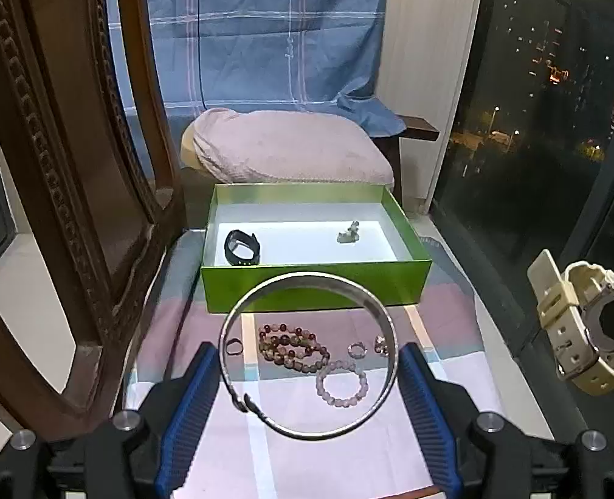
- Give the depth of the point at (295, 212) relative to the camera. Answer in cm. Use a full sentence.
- The point at (295, 212) appears at a camera distance of 60.0cm.
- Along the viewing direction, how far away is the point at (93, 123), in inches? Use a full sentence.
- Relative to the camera, the point at (93, 123) sits at a depth of 10.9in.
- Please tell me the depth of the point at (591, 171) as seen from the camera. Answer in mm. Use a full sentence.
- The distance between the lens and the point at (591, 171) is 707mm.
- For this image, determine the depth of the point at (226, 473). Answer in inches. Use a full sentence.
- Looking through the camera, the point at (226, 473) is about 11.1in away.
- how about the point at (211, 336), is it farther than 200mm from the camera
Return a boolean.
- True
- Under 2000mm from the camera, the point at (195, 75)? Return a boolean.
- True
